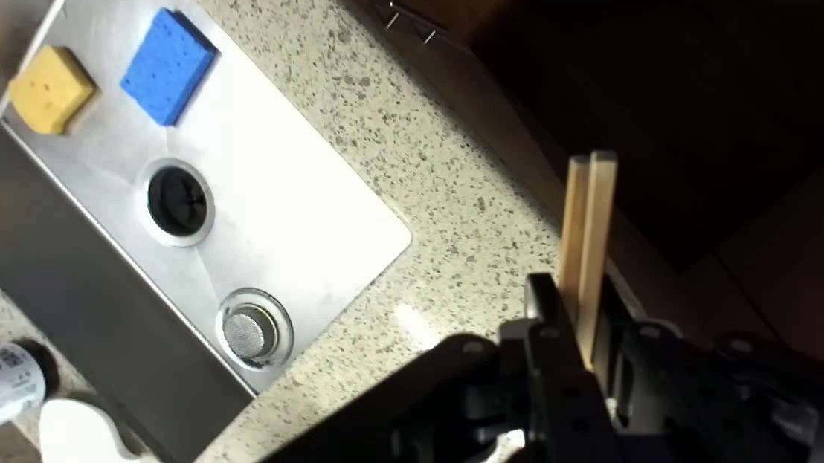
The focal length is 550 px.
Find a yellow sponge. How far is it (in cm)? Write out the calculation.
Pixel: (49, 91)
Opposite edges: (26, 68), (74, 112)
Size in pixels = √((74 − 26)² + (112 − 68)²) = 65 px
True size ≈ 7.7 cm
Distance = focal length × true size ÷ size in pixels = 550 × 7.7 ÷ 65 = 65.2 cm
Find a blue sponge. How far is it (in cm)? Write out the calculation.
Pixel: (175, 56)
Opposite edges: (142, 108), (191, 25)
Size in pixels = √((191 − 142)² + (108 − 25)²) = 96 px
True size ≈ 11.6 cm
Distance = focal length × true size ÷ size in pixels = 550 × 11.6 ÷ 96 = 66.5 cm
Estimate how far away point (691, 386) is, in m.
0.10
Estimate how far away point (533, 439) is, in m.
0.10
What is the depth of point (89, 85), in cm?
66.3
